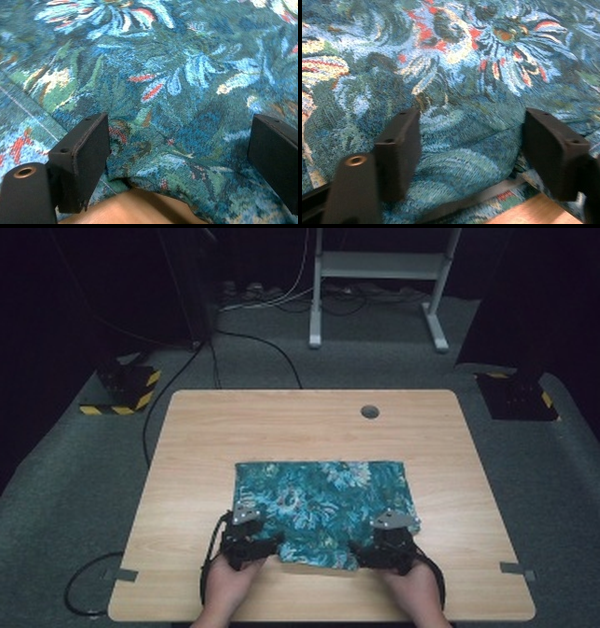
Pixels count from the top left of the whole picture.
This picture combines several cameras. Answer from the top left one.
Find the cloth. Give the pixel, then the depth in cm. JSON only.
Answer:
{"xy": [174, 93], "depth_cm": 11.9}

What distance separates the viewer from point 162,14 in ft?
0.481

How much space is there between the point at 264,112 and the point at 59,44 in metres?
0.132

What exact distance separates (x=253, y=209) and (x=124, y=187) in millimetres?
61

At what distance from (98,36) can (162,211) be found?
0.113m

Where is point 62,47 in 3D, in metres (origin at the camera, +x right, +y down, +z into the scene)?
(-0.055, -0.041, 0.132)

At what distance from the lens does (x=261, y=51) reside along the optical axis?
0.414ft

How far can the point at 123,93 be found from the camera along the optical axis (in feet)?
0.389

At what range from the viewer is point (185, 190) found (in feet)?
0.300

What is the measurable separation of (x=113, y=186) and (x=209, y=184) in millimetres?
46

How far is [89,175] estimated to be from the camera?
0.072 meters

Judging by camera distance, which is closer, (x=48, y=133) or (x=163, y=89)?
(x=48, y=133)

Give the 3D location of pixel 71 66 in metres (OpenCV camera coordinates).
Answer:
(-0.046, -0.027, 0.122)

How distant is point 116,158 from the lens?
3.99 inches

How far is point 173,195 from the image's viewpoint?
0.308 ft

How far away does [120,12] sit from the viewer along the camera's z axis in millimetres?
150

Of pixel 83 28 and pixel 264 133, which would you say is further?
pixel 83 28

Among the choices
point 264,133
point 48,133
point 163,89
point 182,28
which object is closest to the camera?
point 264,133
